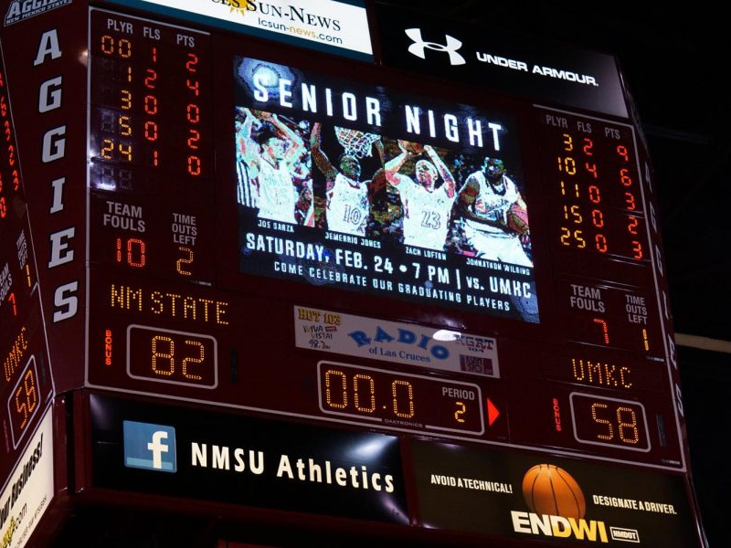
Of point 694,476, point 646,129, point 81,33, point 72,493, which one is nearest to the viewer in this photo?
point 72,493

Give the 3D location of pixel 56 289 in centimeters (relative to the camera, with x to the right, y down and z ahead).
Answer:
(-136, 7, 739)

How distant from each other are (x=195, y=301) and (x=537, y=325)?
1.83 metres

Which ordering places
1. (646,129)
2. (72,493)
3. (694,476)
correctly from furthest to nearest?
1. (694,476)
2. (646,129)
3. (72,493)

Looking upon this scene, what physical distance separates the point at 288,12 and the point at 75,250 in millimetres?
2195

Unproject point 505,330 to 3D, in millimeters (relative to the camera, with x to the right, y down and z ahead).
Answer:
(690, 277, 8297)

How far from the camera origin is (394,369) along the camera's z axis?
7.92 m

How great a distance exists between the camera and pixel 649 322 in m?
8.76

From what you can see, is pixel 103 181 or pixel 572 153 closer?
pixel 103 181

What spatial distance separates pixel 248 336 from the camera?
25.1 feet

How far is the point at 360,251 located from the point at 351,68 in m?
1.19

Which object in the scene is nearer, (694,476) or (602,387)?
(602,387)

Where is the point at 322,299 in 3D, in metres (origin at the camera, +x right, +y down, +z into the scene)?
(-0.20, 0.12, 7.90)

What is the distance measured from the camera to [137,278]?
746cm

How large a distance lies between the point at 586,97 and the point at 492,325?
1899 mm

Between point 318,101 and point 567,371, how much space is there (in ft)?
6.03

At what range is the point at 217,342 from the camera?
7.53 metres

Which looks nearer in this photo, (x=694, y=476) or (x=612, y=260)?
(x=612, y=260)

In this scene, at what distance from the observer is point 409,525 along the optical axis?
296 inches

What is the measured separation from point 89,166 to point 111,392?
1111 millimetres

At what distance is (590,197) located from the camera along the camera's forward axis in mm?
9013

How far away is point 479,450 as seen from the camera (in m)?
7.93

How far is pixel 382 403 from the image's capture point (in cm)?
780
